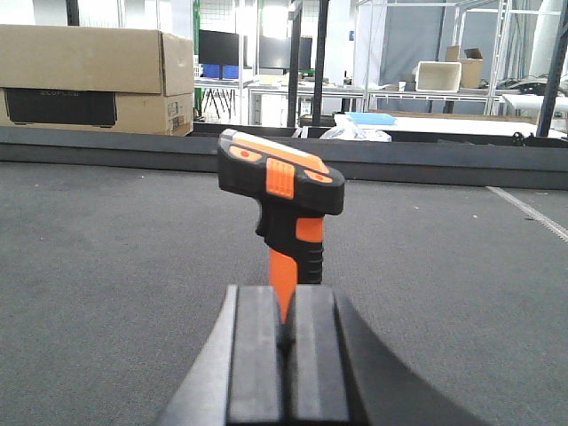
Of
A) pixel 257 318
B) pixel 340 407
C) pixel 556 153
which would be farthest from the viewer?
pixel 556 153

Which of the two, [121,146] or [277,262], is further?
[121,146]

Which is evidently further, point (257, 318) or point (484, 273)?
point (484, 273)

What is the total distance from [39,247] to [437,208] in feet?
2.07

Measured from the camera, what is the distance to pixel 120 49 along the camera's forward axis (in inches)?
37.37

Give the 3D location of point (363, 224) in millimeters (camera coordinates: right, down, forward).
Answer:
(125, 39, 691)

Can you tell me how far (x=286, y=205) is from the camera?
1.092ft

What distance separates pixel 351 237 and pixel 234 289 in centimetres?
54.8

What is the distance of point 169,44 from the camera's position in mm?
993

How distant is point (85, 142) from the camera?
981 mm

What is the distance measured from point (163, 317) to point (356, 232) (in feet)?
1.07

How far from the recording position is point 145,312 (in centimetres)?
43.9

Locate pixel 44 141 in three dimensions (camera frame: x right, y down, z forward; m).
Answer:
(-0.535, -0.132, 0.986)

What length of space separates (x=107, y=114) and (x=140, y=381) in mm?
793

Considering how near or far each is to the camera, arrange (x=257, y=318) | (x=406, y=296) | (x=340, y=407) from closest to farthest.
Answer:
(x=340, y=407), (x=257, y=318), (x=406, y=296)

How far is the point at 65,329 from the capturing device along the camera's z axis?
409mm

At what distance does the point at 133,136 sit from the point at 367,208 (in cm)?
54.3

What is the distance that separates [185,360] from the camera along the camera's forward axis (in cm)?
37.0

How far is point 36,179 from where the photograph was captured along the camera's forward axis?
0.87 m

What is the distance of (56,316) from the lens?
42.9 cm

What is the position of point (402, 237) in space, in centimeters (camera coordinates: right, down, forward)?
(17.4, 5.5, 64.7)

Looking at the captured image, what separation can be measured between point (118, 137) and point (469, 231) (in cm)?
73.9

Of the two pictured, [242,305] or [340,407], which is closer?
[340,407]
